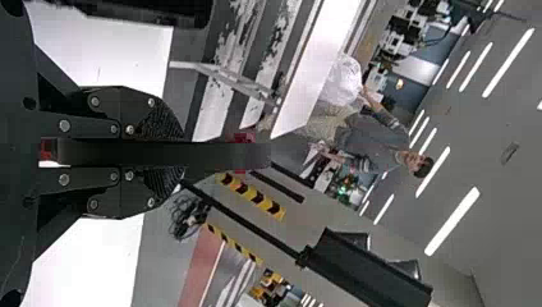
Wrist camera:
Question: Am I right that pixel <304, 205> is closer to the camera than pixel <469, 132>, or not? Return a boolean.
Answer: true

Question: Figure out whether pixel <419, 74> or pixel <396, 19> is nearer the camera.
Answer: pixel <396, 19>

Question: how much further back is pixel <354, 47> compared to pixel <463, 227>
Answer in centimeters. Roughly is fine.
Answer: about 245 centimetres

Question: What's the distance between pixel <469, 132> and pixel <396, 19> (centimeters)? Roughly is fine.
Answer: about 424 centimetres

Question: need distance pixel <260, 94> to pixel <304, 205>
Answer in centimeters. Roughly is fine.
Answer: about 163 centimetres

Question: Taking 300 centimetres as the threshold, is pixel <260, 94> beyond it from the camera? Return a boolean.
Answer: false

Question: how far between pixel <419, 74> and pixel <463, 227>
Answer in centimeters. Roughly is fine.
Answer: about 980 centimetres

